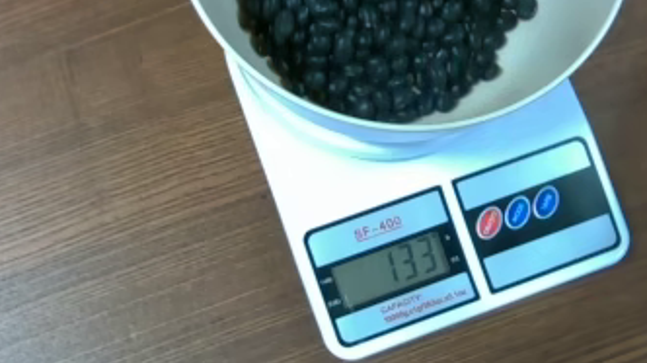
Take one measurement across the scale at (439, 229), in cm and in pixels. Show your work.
Actual span ≈ 15.1 cm
Edge pixels: (281, 215), (583, 111)
Span in pixels = √((583 - 281)² + (215 - 111)²) = 319 px
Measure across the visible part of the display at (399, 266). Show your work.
Actual span ≈ 5.1 cm
Edge pixels: (340, 289), (444, 250)
Span in pixels = √((444 - 340)² + (289 - 250)²) = 111 px
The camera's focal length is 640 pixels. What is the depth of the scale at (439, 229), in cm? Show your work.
Depth = focal length × actual span / span in pixels = 640 × 15.1 / 319 = 30.3 cm
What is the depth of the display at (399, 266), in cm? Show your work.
Depth = focal length × actual span / span in pixels = 640 × 5.1 / 111 = 29.4 cm
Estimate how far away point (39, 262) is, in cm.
30.4
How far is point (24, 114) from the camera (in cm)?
31.7
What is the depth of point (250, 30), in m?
0.272
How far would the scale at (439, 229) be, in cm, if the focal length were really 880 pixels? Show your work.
Depth = focal length × actual span / span in pixels = 880 × 15.1 / 319 = 41.7 cm
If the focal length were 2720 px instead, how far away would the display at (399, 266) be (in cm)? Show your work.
Depth = focal length × actual span / span in pixels = 2720 × 5.1 / 111 = 125.0 cm
